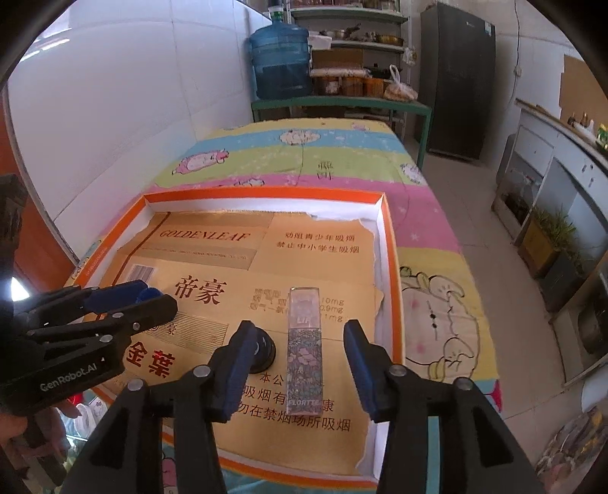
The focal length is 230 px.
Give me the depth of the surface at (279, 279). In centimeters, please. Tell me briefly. The surface at (279, 279) lies at roughly 18.1 centimeters from the camera.
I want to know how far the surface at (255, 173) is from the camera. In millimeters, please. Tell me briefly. The distance from the camera to the surface at (255, 173) is 320 millimeters.
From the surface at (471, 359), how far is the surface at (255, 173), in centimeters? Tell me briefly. Measured point to point, the surface at (471, 359) and the surface at (255, 173) are 33.9 centimeters apart.
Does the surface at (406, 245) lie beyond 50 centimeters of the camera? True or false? False.
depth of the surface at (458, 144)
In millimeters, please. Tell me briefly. Looking through the camera, the surface at (458, 144) is about 1496 millimeters away.
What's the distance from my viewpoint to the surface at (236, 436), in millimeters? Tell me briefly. The estimated depth of the surface at (236, 436) from the camera is 108 millimeters.
